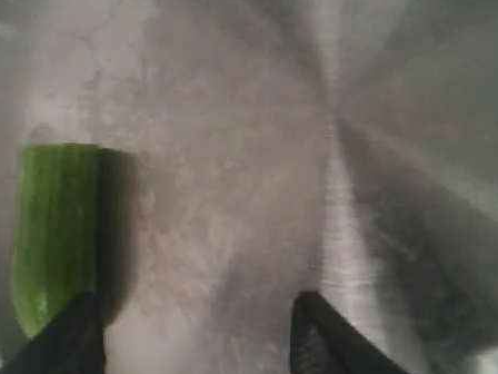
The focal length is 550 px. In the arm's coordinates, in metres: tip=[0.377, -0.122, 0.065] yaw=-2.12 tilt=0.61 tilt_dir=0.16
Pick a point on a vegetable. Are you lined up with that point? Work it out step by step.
Vegetable: at (56, 235)
Where the gripper would land if lowered vertically: (264, 304)
Gap right in the picture ≈ -0.054 m
Gap up in the picture ≈ 0.021 m
Picture right, in the arm's axes = (cos(yaw), sin(yaw)) = (cos(-2.12), sin(-2.12)) = (-0.522, -0.853)
Picture up, in the arm's axes = (-sin(yaw), cos(yaw)) = (0.853, -0.522)
Move = gap right × picture right + gap up × picture up = -0.054 × (-0.522, -0.853) + 0.021 × (0.853, -0.522) = (0.046, 0.035) m
New position = tip + move = (0.377, -0.122) + (0.046, 0.035) = (0.423, -0.087) m
Length of the move = √(0.046² + 0.035²) = 0.058 m
Lined up (within 0.02 m)? 0.058 ≥ 0.02, so no
